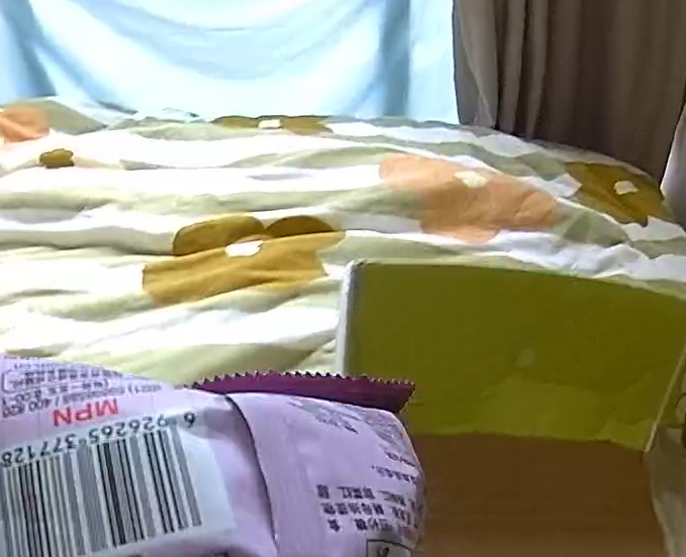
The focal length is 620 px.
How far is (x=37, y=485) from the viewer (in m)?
0.078

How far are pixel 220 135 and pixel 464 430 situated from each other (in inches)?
34.76

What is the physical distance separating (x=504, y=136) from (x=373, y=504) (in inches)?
50.06

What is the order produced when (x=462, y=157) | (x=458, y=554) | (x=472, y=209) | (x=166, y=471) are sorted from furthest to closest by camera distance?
(x=462, y=157), (x=472, y=209), (x=458, y=554), (x=166, y=471)

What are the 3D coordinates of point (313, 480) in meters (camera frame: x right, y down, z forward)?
(-0.004, 0.030, 0.091)

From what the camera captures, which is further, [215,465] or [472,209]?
[472,209]

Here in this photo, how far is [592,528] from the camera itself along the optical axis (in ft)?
1.173

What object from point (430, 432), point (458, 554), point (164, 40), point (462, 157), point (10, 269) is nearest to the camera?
point (458, 554)

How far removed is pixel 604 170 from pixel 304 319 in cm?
78.7

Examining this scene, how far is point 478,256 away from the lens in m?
0.910

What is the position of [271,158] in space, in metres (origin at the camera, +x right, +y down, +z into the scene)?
(-0.115, -0.210, 1.074)

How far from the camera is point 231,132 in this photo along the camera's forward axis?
3.836ft

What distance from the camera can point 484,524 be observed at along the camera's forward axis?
0.357 metres

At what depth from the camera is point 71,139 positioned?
111.1 centimetres

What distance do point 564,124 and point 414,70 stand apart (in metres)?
0.379

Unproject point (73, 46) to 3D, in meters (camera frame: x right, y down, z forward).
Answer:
(-0.625, -0.628, 1.416)

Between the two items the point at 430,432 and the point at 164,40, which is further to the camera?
the point at 164,40

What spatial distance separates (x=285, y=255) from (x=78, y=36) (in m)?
0.965

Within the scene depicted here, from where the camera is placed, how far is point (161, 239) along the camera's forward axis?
2.987 ft

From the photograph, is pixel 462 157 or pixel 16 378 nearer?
pixel 16 378

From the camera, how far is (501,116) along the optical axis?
138.2 cm

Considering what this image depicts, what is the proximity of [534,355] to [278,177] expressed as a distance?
696 mm

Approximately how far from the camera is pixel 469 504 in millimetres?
369
